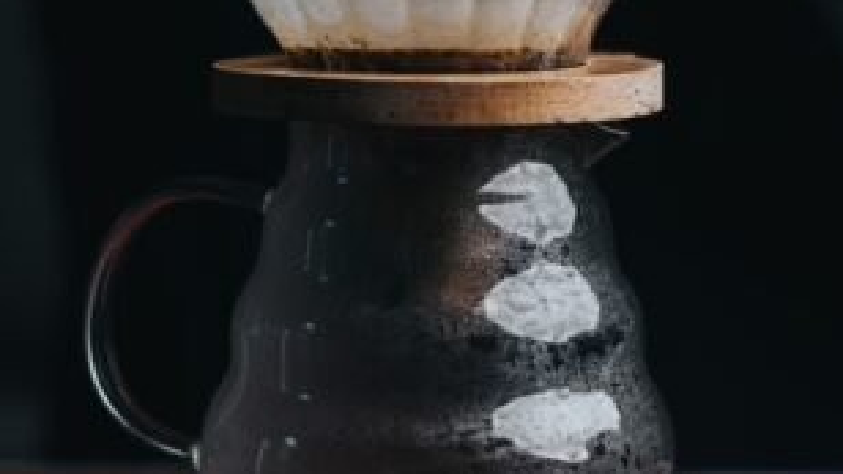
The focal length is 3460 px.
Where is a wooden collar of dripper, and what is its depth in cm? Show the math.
Position in the image: (439, 91)
Endpoints: (214, 91), (658, 91)
Apparent size = 658 - 214 = 444 px
Physical size ~ 10.8 cm
Distance = focal length * physical size / apparent size = 3460 * 10.8 / 444 = 84.2 cm
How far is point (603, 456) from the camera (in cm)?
86.1
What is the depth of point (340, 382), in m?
0.854
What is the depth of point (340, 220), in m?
0.865
